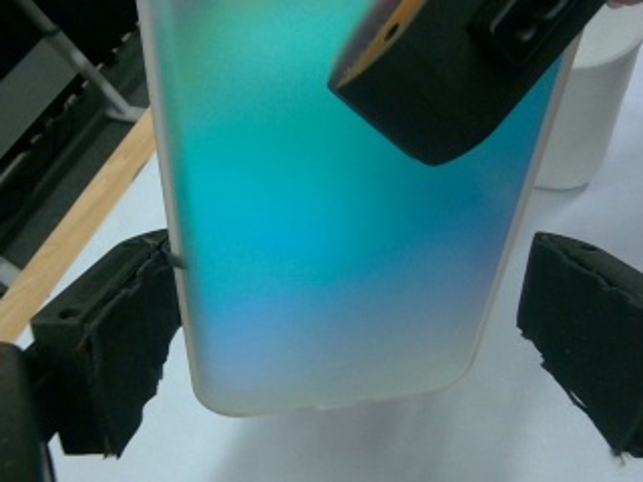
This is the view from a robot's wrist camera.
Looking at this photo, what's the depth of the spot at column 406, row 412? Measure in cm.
Close to 22.0 cm.

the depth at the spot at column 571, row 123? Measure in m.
Its depth is about 0.204 m.

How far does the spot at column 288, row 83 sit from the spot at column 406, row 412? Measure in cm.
Around 19.3 cm, point to point.

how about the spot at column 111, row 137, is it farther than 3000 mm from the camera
No

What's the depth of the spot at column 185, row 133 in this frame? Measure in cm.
It's about 7.3 cm away.

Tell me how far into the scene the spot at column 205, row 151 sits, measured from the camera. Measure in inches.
Approximately 3.0 in.

